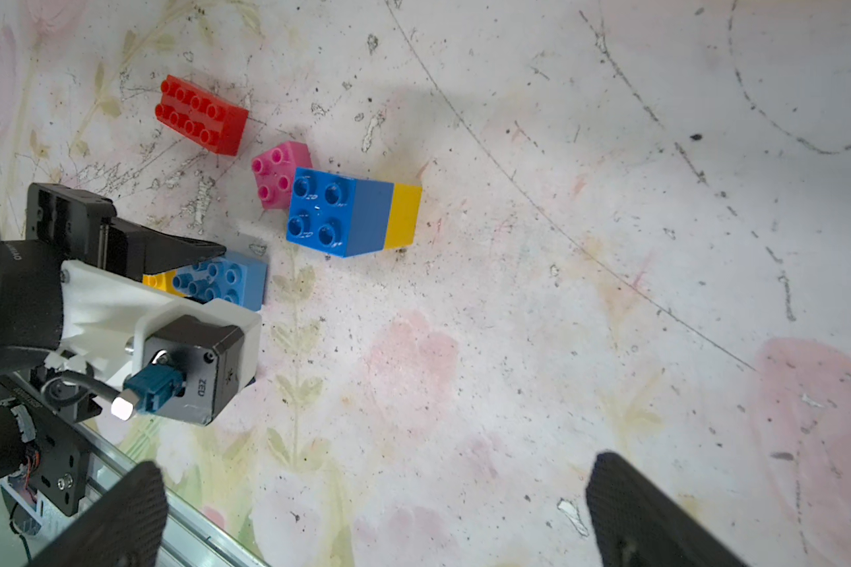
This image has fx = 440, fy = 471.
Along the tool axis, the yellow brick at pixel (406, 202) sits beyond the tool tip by 15.3 cm.
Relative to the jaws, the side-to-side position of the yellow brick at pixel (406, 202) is 1.6 cm right.
